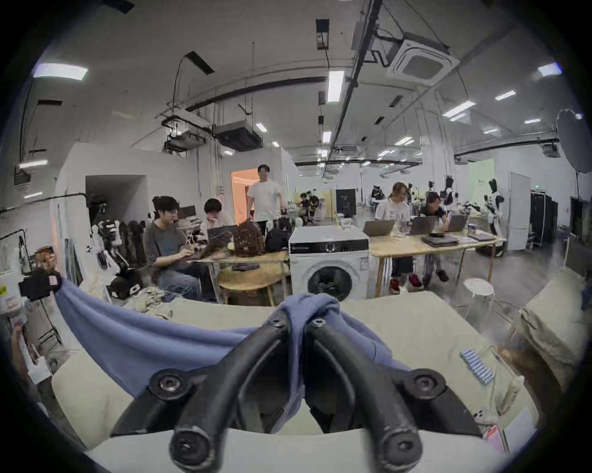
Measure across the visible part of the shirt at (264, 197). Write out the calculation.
Real span ≈ 63.6 cm
Edge pixels: (263, 182), (267, 220)
Span in the image = √((267 - 263)² + (220 - 182)²) = 38 px
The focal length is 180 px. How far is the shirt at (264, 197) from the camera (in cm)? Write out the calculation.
Depth = focal length × real span / span in the image = 180 × 63.6 / 38 = 301.3 cm
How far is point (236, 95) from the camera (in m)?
2.853
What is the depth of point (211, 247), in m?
1.422
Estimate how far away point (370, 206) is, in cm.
749.3
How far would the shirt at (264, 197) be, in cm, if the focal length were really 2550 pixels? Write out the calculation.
Depth = focal length × real span / span in the image = 2550 × 63.6 / 38 = 4267.9 cm
